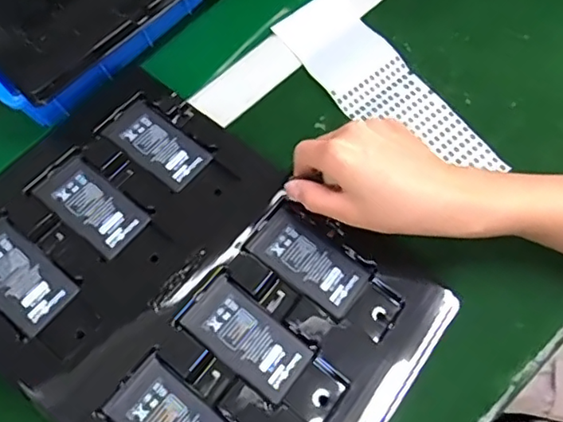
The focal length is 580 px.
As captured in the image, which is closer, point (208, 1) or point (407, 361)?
point (407, 361)

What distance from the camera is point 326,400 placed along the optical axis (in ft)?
1.324

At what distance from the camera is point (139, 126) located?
1.586 feet

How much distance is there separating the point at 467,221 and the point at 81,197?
0.287 meters

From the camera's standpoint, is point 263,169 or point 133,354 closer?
point 133,354

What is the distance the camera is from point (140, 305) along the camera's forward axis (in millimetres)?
428

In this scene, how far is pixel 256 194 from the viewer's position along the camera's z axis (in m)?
0.464

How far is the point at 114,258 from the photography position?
17.33 inches

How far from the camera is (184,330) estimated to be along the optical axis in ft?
1.385

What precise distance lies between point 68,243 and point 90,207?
0.030 meters

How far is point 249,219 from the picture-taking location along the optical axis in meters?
0.456

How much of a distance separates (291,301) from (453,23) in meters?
0.282

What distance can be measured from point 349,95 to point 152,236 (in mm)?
198

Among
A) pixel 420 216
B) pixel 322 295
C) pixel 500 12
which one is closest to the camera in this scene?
pixel 420 216

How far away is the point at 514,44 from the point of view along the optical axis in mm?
484

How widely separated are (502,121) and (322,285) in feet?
0.673

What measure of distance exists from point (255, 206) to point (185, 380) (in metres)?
0.132

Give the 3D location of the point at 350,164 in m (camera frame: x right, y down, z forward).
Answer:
(0.047, -0.032, 0.389)

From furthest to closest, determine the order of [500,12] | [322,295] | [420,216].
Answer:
[500,12], [322,295], [420,216]

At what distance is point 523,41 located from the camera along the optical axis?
1.584 ft

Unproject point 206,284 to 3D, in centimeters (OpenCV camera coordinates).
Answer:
(-5.3, 5.0, 43.4)

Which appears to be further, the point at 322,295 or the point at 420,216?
the point at 322,295

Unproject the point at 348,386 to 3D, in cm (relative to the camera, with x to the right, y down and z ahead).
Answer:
(4.5, 11.4, 40.6)
